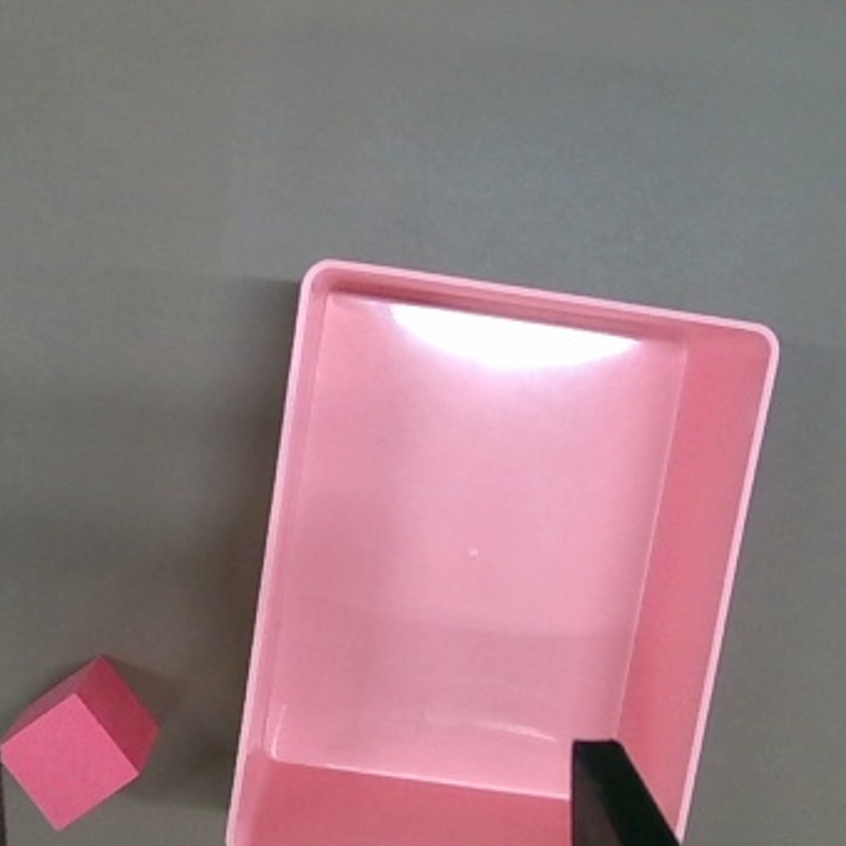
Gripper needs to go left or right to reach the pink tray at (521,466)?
right
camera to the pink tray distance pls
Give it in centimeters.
58.2 cm
